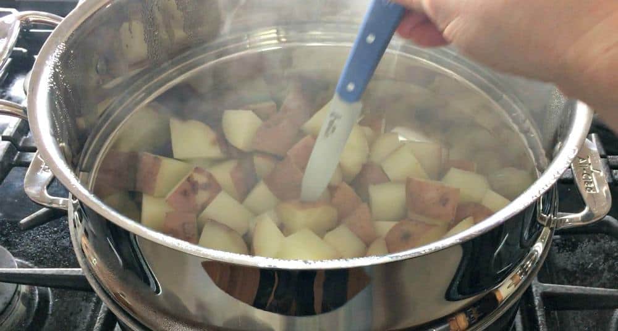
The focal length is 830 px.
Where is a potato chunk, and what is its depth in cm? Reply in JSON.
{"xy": [412, 235], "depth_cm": 45.9}
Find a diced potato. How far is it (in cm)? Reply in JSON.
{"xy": [283, 125], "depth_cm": 54.1}
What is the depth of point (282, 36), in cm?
60.4
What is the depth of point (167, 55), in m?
0.560
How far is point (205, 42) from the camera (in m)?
0.578
